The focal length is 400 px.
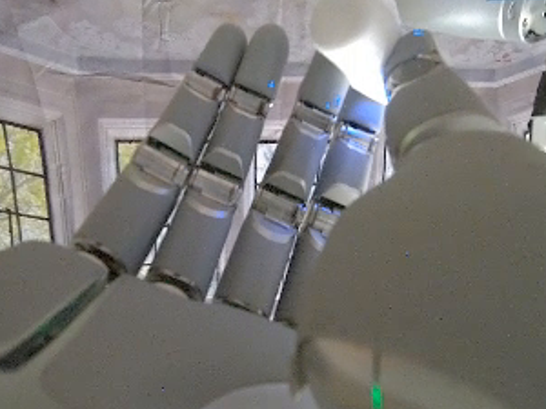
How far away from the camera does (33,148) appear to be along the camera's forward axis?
0.625 meters

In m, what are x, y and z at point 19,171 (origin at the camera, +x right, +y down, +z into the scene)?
(-0.407, -0.048, 0.633)

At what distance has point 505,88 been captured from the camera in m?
0.755

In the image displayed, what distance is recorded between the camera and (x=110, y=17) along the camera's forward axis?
1.978 ft

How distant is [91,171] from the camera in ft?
2.118

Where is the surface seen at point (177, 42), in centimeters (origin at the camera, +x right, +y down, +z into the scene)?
(-14.9, -23.1, 62.6)

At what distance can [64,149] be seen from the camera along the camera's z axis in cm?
63.2

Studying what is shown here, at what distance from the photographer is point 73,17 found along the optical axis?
1.946 feet

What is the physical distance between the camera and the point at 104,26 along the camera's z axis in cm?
60.4

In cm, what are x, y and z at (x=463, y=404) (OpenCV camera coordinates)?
(2.1, 2.0, 4.4)

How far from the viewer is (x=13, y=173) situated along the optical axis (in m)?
0.632

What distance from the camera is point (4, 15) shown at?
0.576 metres
